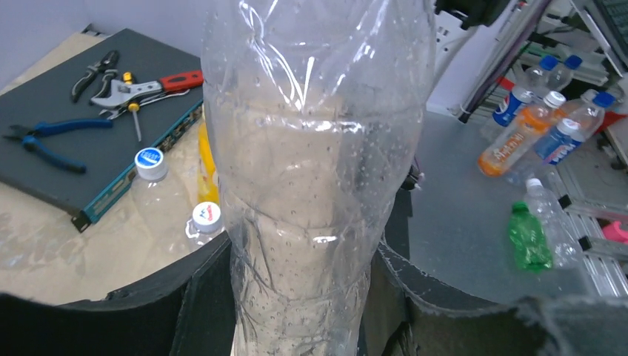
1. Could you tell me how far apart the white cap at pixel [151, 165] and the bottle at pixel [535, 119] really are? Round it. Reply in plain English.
The 3D distance between the white cap at pixel [151, 165] and the bottle at pixel [535, 119] comes to 69 centimeters.
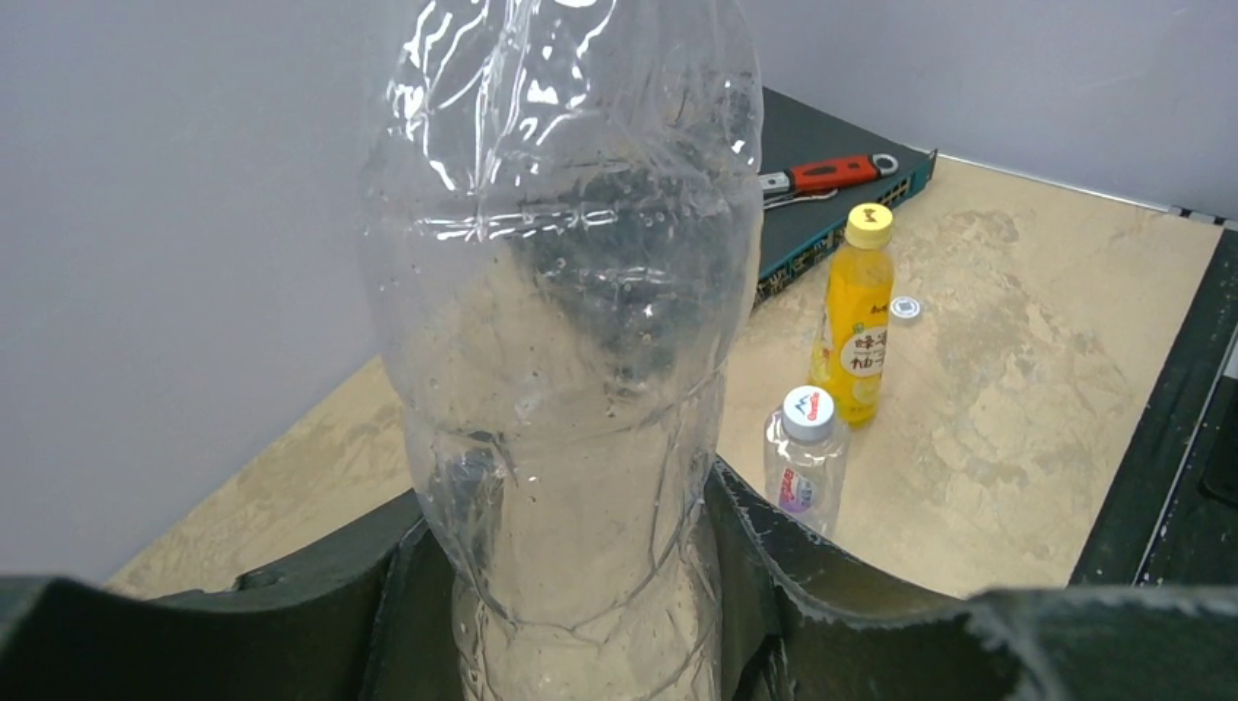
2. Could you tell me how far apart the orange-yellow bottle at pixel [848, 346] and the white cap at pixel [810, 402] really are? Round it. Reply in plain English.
The 3D distance between the orange-yellow bottle at pixel [848, 346] and the white cap at pixel [810, 402] comes to 12 centimeters.
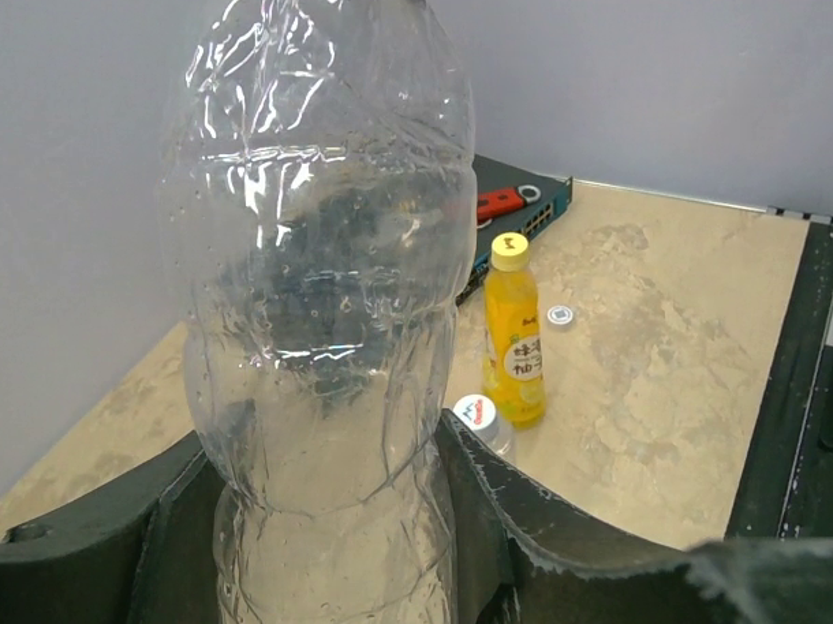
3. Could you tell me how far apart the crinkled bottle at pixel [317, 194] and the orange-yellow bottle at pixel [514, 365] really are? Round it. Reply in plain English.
The 3D distance between the crinkled bottle at pixel [317, 194] and the orange-yellow bottle at pixel [514, 365] comes to 48 centimeters.
